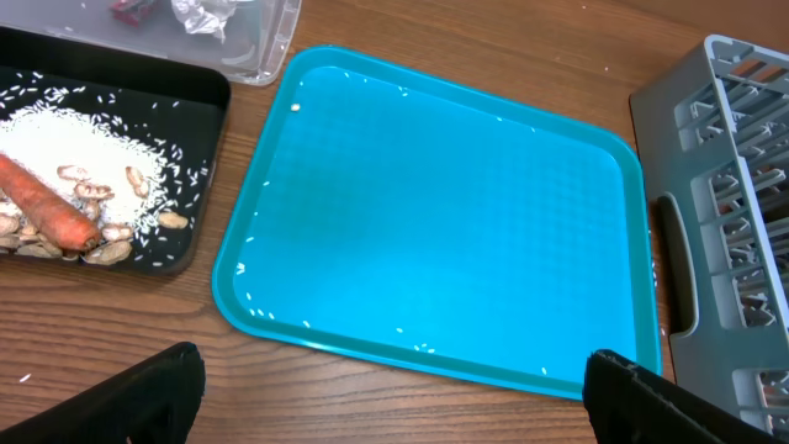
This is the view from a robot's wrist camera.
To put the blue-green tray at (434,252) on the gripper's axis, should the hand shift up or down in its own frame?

down

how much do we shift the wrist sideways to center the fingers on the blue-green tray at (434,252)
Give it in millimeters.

36 millimeters to the right

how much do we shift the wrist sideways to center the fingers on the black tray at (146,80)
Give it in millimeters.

226 millimeters to the left

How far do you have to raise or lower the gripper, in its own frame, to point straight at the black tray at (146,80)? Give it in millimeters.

30 millimeters up

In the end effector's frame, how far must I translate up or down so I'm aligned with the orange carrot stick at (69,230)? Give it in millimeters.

56 millimeters down

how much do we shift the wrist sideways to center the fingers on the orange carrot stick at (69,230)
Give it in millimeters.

232 millimeters to the left

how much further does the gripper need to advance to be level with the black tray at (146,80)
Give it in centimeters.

approximately 30.6 centimeters

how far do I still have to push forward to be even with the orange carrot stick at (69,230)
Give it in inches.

approximately 7.1 inches

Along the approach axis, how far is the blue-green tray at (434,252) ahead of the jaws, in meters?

approximately 0.257 meters

